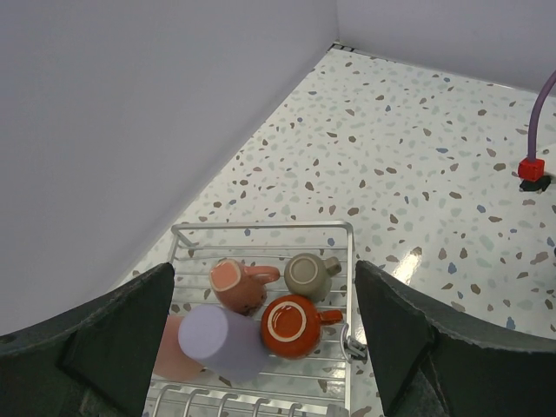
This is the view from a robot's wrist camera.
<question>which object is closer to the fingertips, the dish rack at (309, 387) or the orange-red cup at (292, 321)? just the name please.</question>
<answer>The orange-red cup</answer>
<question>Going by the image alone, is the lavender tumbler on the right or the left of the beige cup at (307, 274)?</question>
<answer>Left</answer>
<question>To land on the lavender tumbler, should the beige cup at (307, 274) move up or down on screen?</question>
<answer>Down</answer>
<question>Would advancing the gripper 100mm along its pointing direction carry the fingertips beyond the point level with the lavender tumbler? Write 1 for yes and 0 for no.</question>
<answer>1</answer>
